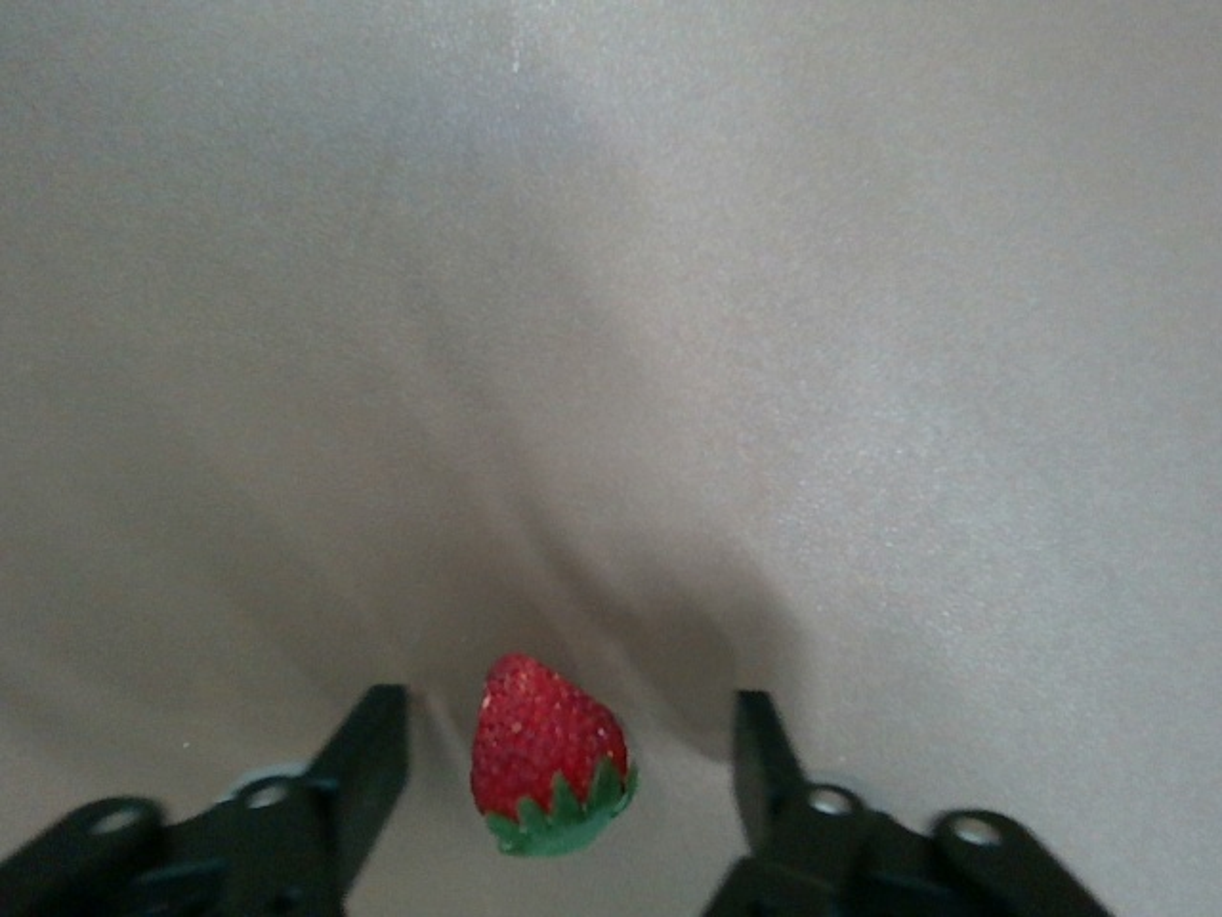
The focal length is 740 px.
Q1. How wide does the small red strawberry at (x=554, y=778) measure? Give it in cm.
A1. 3 cm.

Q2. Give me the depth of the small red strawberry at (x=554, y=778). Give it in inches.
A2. 5 in.

